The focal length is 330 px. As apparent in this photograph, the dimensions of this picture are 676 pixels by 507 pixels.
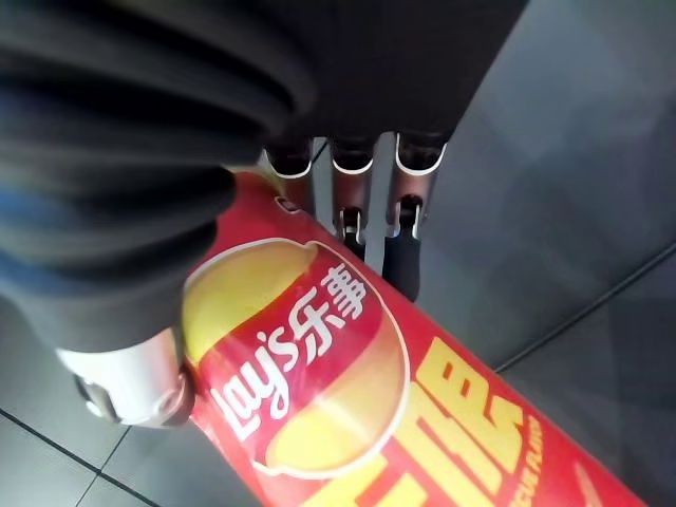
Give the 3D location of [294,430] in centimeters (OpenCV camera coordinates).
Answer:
(-0.7, 3.9, 8.2)

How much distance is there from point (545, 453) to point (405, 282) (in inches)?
2.85

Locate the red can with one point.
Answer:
(349, 390)

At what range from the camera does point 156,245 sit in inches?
2.29

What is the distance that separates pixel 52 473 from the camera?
1.445ft

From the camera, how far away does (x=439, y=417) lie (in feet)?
0.268

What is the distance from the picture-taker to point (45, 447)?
42.4cm

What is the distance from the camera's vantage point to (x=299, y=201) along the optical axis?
132 mm

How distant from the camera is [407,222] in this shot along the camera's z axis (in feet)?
0.447

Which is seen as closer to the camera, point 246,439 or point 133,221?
point 133,221

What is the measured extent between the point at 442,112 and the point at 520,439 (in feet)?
0.266

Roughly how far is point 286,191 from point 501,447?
0.334 feet

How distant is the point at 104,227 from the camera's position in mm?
49

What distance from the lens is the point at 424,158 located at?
10.8 centimetres

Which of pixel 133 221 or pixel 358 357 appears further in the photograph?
pixel 358 357

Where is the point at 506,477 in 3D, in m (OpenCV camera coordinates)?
(0.043, 0.048, 0.076)

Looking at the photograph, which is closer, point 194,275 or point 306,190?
point 194,275

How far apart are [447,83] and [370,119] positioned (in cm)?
1.6
